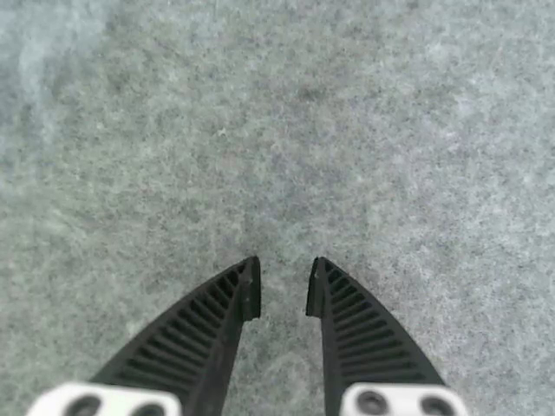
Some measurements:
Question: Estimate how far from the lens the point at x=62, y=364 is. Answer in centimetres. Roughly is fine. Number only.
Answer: 12

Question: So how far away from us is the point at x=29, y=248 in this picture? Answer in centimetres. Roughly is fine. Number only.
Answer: 12

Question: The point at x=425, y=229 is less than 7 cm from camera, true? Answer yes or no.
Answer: No

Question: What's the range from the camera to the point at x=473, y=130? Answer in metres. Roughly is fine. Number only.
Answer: 0.15

